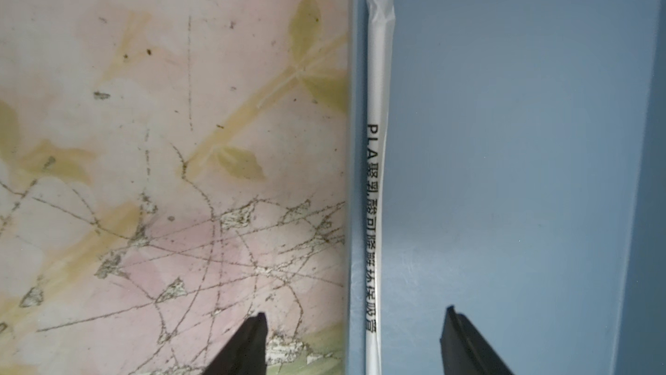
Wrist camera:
The shallow blue-grey plastic storage box at column 584, row 23, left of the hand or right of it?
right
Q: Based on the wrist camera image, which vertical direction must the end effector shift to point directly at the shallow blue-grey plastic storage box at column 584, row 23?
up
What's the along-axis gap between the gripper tips and the shallow blue-grey plastic storage box at column 584, row 23 in cm? Leave out the unit.
10.7
